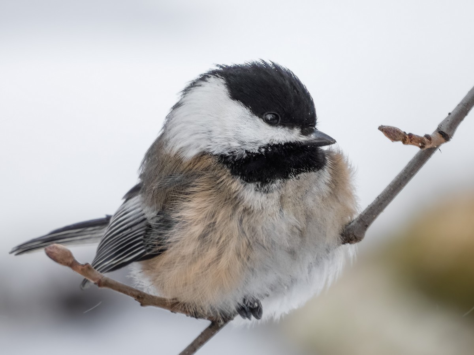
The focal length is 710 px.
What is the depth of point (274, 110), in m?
0.163
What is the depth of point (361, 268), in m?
0.229
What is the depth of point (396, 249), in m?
0.225
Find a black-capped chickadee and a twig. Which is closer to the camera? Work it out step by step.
Black-capped chickadee: at (230, 200), depth ~ 16.1 cm
Twig: at (108, 282), depth ~ 14.1 cm
Depths: 14.1 < 16.1
Closer to the camera: twig
